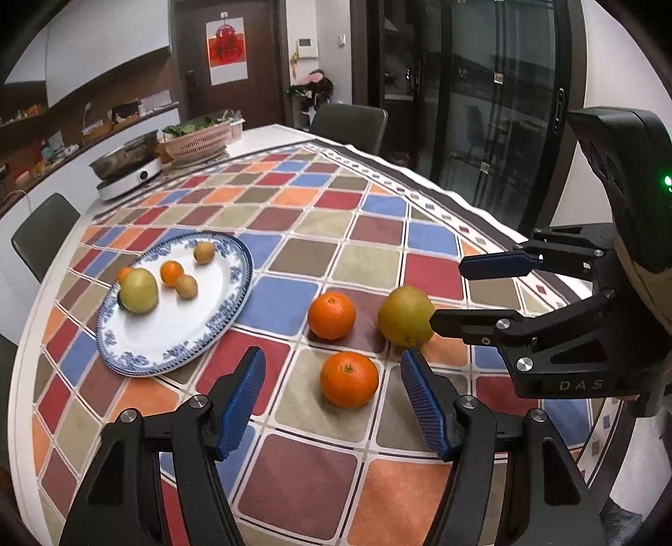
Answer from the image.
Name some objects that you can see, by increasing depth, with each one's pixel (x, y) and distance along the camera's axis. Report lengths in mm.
- blue and white plate: [162, 340]; 214 mm
- pink plastic basket: [208, 142]; 604 mm
- dark gray chair: [363, 127]; 663 mm
- green leafy vegetable: [190, 127]; 674 mm

